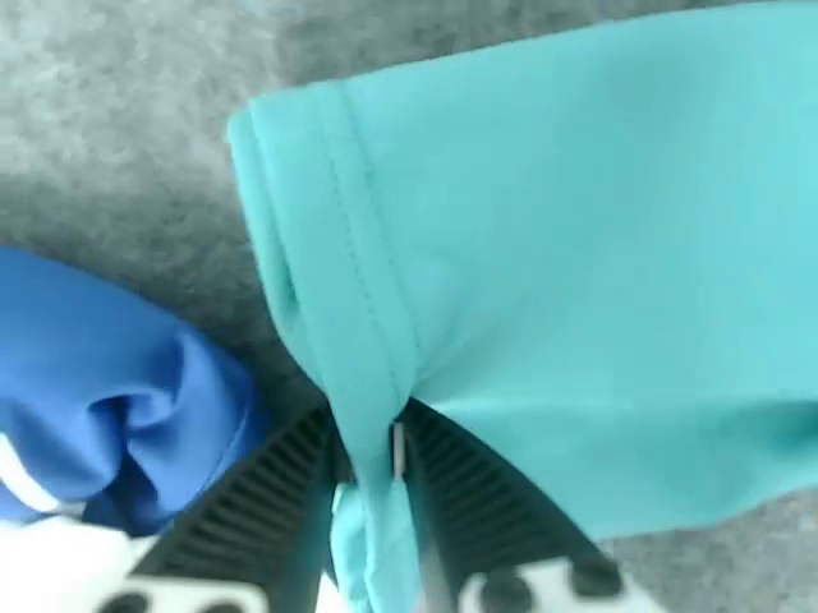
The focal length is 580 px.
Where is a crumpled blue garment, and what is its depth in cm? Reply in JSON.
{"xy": [116, 409], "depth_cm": 12.3}
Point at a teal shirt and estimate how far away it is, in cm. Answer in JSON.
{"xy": [575, 256], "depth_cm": 13.8}
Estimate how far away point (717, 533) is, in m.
0.195
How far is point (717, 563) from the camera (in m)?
0.200
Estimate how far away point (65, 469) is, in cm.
12.4
